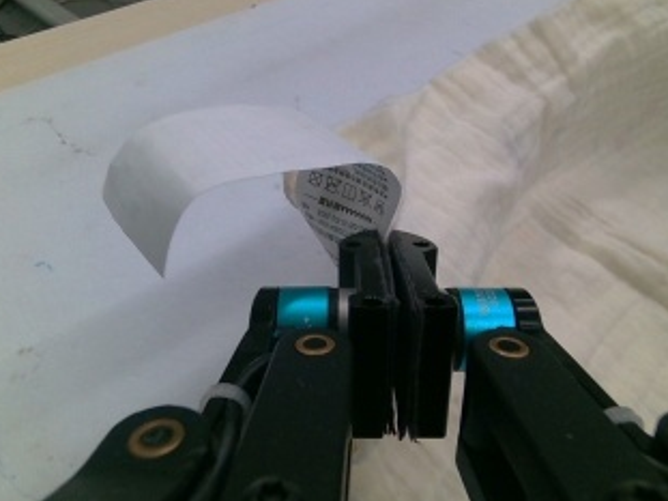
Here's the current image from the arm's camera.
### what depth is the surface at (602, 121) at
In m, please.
0.222

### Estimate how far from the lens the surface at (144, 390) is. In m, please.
0.153

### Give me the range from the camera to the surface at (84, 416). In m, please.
0.147

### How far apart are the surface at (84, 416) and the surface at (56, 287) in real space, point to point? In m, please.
0.052

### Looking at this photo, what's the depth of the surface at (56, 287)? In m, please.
0.173

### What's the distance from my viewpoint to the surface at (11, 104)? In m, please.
0.230

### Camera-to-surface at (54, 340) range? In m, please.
0.161

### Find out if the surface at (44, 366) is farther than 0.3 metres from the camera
no

